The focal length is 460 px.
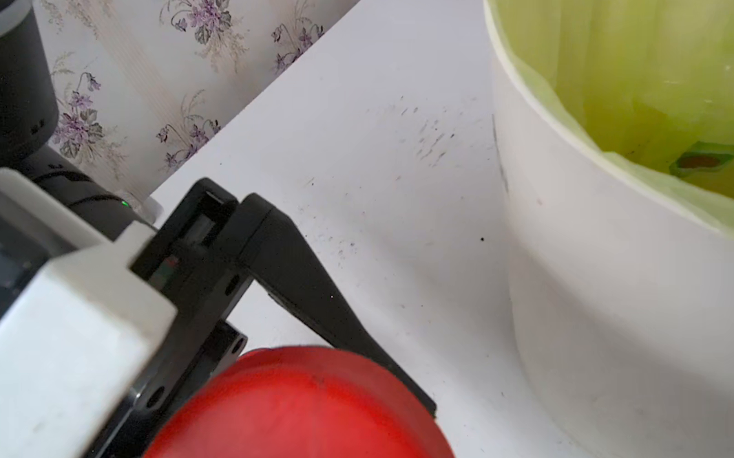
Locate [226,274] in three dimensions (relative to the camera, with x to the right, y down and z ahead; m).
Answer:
(-0.047, 0.014, 0.147)

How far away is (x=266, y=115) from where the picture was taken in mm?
650

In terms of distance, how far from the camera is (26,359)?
0.06 m

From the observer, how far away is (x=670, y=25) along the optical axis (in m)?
0.30

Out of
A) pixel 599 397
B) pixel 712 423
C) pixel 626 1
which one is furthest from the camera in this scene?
pixel 626 1

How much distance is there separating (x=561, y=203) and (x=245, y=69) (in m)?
0.64

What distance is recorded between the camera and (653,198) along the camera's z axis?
0.13 m

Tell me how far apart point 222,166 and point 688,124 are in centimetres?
49.3

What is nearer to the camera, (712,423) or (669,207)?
(669,207)

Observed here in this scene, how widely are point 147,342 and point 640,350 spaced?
0.591 ft

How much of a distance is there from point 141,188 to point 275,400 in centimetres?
67.6

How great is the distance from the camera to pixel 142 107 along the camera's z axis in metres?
0.62

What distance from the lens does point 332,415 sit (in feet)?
0.27

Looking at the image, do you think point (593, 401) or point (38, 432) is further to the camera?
point (593, 401)

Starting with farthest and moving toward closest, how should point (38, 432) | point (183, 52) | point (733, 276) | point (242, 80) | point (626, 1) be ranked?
point (242, 80), point (183, 52), point (626, 1), point (733, 276), point (38, 432)

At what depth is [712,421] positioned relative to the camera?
0.19m

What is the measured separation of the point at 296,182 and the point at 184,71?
24.2 centimetres

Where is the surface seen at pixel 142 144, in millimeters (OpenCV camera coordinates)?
(-330, -114, 643)

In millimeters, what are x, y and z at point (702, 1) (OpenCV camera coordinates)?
(177, -114, 282)

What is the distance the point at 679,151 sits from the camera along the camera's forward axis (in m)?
0.35

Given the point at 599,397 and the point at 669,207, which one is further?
the point at 599,397

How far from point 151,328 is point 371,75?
60.9 cm

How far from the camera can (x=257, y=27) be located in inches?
27.35
